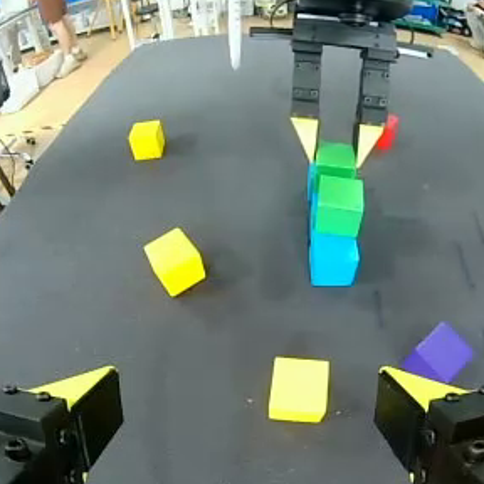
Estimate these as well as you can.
The photo places the green cube at (338, 205) at a depth of 223 mm.
From the viewpoint of this photo, the purple cube at (442, 353) is 184 mm away.
Edge to edge, the green cube at (338, 205) spans 32 mm.
The width across the small matte blue cube at (335, 252) works out to 33 mm.
To grasp the yellow cube at (173, 256), the gripper must open about 33 mm.
